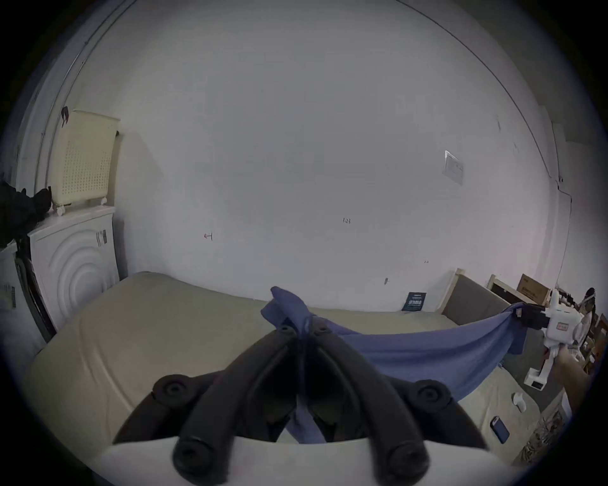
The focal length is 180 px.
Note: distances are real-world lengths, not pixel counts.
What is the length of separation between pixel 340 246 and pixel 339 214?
15.7cm

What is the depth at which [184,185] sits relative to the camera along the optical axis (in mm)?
714

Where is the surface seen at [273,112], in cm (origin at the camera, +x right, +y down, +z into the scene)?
(-13.9, -59.7, 66.9)

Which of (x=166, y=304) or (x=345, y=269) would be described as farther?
(x=345, y=269)

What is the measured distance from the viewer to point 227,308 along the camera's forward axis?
728mm

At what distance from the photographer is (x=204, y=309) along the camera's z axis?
0.664m

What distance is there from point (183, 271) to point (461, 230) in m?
1.754

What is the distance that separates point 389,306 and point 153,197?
150.6cm

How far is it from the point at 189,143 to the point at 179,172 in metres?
0.147

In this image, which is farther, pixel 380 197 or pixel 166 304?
pixel 380 197

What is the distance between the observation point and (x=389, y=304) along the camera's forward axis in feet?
3.293

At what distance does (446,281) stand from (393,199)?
797mm

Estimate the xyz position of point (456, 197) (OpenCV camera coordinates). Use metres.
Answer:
(0.989, -0.302, 0.866)

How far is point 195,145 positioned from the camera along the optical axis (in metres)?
0.668

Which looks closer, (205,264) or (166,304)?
(166,304)

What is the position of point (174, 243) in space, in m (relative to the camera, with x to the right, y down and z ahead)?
(-0.674, 0.000, 0.782)

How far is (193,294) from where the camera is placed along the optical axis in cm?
73.7

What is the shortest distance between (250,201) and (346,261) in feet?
1.815

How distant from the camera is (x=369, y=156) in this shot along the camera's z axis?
765 mm

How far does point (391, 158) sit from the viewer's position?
2.538ft

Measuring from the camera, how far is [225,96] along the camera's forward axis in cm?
61.3
